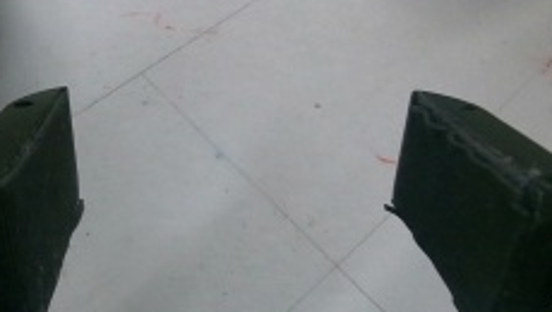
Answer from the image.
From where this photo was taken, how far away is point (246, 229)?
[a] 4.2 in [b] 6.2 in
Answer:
[b]
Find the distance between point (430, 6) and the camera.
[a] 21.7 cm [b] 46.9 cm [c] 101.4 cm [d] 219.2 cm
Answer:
[a]
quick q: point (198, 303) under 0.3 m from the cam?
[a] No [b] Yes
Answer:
[b]
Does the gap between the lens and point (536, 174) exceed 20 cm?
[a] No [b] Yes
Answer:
[a]
